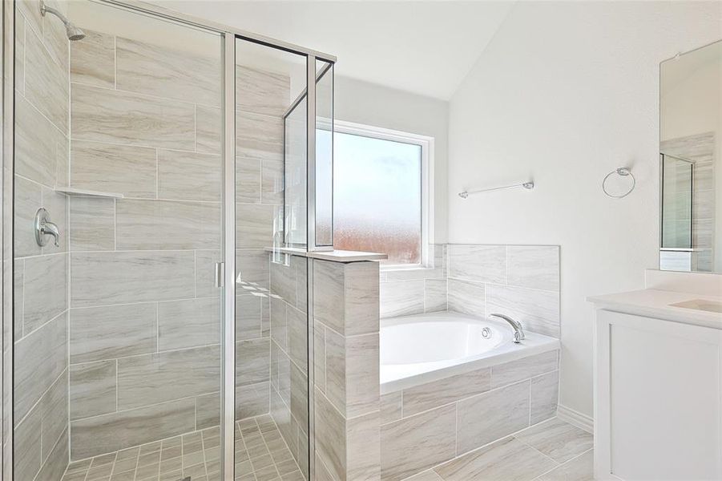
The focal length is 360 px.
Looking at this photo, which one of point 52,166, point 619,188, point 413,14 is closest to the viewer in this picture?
point 52,166

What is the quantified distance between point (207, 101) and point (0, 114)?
2.02 feet

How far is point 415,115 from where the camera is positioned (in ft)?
9.73

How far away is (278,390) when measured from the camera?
154cm

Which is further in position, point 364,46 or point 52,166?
point 364,46

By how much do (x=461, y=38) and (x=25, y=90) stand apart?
8.45 ft

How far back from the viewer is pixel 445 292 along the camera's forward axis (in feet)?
10.3

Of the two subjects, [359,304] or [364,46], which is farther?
[364,46]

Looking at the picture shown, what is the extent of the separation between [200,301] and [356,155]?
173 centimetres

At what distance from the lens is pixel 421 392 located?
1.68m

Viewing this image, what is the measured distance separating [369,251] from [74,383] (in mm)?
1918

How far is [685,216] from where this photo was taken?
67.8 inches

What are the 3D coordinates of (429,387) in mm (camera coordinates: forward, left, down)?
(1705, -325, 694)

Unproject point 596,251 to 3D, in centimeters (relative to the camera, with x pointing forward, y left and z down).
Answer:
(208, -136, 6)

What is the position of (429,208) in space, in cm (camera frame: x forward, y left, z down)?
(310, -59, -27)

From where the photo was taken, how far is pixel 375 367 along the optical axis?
56.2 inches

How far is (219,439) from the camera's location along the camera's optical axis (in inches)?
56.9

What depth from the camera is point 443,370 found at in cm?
174

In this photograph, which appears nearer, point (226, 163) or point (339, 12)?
point (226, 163)

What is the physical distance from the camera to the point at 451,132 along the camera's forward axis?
3.11 m

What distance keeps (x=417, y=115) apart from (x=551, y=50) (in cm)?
102

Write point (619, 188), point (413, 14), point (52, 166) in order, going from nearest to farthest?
point (52, 166), point (619, 188), point (413, 14)

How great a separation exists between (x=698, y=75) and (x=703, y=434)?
155 cm
